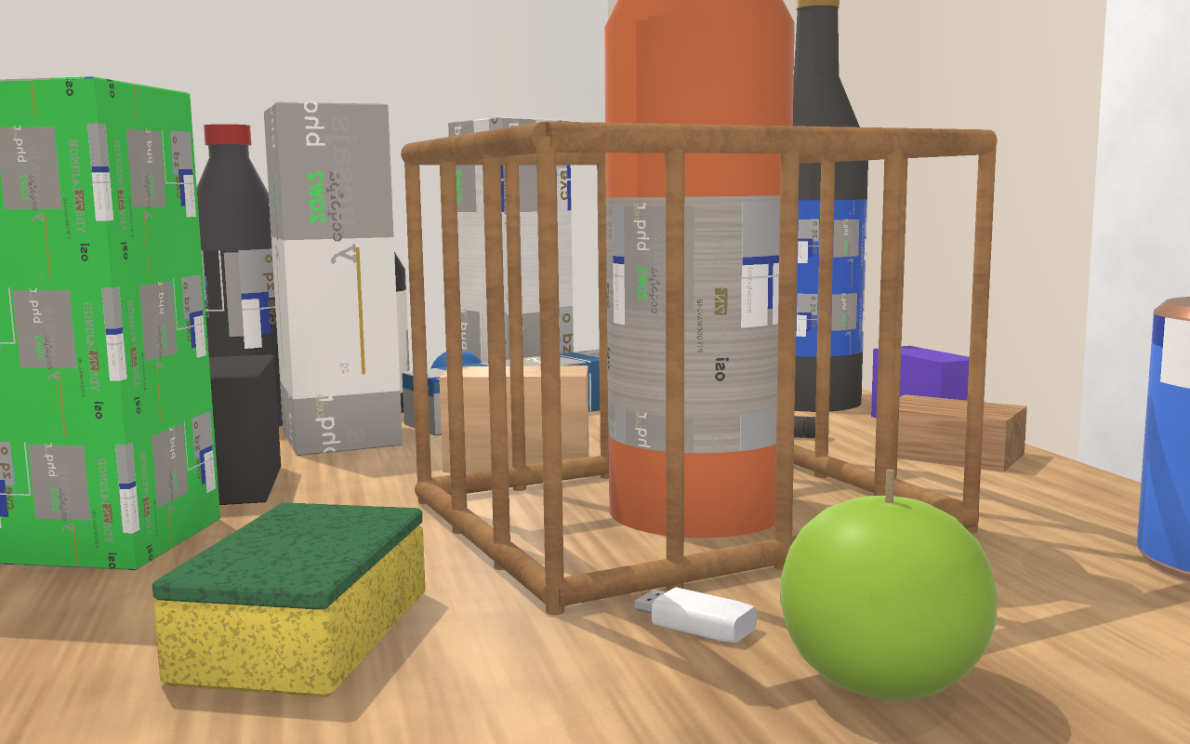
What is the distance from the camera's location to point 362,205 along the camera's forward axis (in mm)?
655

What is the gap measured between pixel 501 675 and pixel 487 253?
0.553 ft

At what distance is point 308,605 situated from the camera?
1.106 ft

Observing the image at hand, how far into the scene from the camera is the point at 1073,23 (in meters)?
4.099

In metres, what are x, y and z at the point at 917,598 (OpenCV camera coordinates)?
(0.092, 0.065, 0.309)

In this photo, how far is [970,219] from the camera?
14.883ft

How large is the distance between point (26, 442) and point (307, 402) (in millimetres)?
211

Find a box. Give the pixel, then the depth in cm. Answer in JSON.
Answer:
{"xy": [334, 274], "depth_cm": 65.5}

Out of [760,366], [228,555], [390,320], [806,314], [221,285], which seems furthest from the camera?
[806,314]

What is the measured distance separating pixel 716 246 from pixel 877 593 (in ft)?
0.670

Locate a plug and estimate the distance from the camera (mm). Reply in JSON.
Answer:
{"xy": [699, 614], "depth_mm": 384}

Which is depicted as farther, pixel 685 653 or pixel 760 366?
pixel 760 366

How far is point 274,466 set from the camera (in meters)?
0.603

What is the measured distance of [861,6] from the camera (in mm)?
4848

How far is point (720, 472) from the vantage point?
49.2cm

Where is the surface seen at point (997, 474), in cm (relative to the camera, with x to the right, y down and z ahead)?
(22.3, 5.7, 60.0)

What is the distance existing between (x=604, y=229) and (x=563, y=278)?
0.865ft

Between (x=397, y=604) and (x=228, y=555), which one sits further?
(x=397, y=604)

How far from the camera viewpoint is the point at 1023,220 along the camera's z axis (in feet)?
14.268
